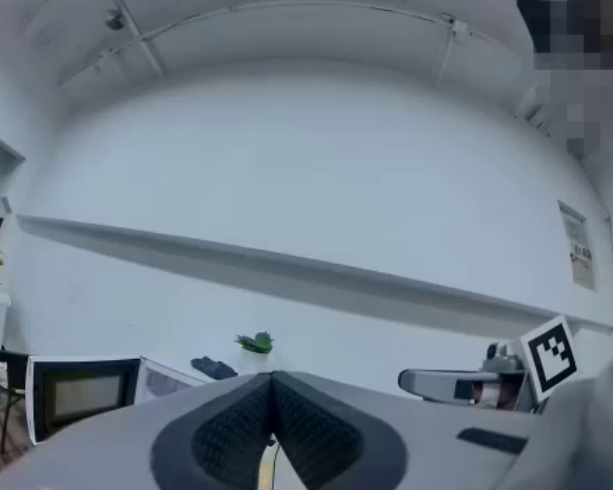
the plant @ (257, 344) distance from viewpoint: 69.3 centimeters
farther object (the surface at (102, 342) | the surface at (90, 210)): The surface at (90, 210)
depth reading for the surface at (376, 344): 83.1 centimeters
range to the surface at (124, 229): 87.1 centimeters
